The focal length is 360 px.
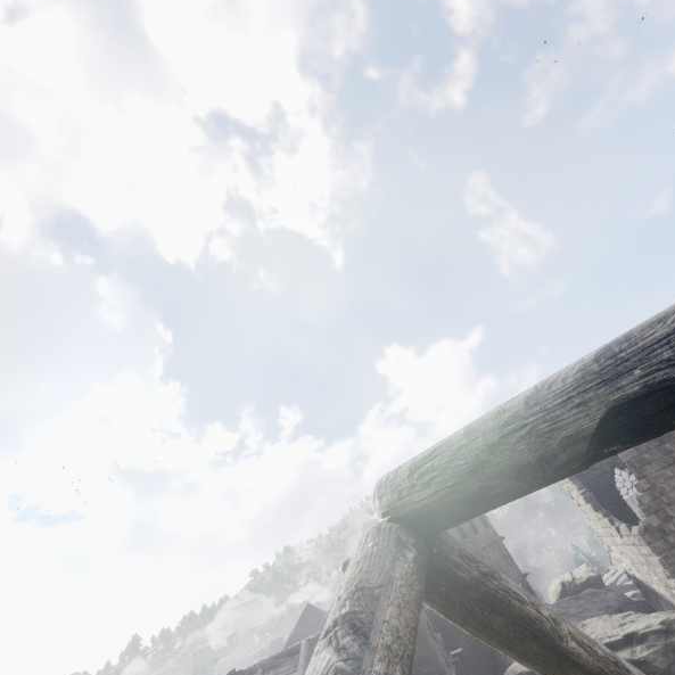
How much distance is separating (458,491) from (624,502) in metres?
25.5

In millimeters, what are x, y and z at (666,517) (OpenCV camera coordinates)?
(14005, 7631, 15336)

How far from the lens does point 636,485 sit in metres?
16.1

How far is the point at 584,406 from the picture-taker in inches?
62.7

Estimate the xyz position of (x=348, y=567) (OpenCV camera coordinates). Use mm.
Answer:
(69, 1259, 2028)

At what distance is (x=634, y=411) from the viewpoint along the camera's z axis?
153 centimetres

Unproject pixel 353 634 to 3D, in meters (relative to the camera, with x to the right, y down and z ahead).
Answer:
(0.07, 1.26, 1.58)

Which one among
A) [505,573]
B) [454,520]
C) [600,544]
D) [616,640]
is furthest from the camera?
[600,544]

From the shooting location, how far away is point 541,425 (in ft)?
5.60

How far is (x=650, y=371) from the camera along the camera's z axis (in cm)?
145

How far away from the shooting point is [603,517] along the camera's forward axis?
1837cm

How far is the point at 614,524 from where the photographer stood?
17.7 meters

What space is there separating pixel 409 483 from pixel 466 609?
925 mm

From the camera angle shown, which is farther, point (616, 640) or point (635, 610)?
point (635, 610)

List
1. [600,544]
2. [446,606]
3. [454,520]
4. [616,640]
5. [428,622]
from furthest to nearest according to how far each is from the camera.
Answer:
[600,544] → [428,622] → [616,640] → [446,606] → [454,520]

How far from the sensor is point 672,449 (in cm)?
1630

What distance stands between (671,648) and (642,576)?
18.9ft

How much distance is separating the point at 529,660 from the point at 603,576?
4989cm

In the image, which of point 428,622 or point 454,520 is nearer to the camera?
point 454,520

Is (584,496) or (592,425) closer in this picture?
(592,425)

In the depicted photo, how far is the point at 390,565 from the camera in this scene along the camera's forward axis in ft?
6.22

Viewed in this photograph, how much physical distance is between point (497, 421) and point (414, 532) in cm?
82

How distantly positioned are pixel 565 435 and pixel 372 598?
1.16 meters
